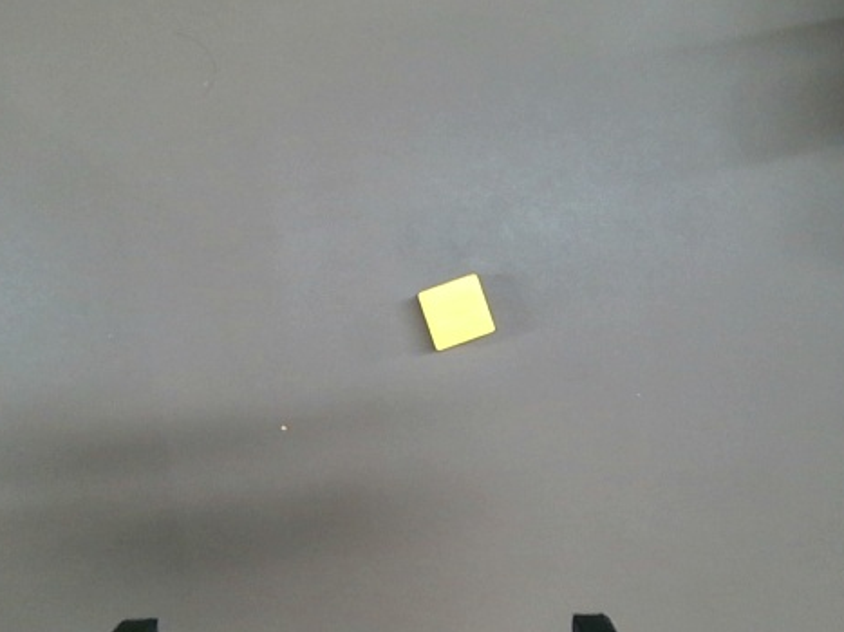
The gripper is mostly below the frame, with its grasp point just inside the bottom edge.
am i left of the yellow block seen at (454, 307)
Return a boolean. true
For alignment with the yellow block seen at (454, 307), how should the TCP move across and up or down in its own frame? right by 47 mm / up by 67 mm
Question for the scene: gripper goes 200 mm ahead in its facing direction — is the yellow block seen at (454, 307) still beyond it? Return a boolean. true
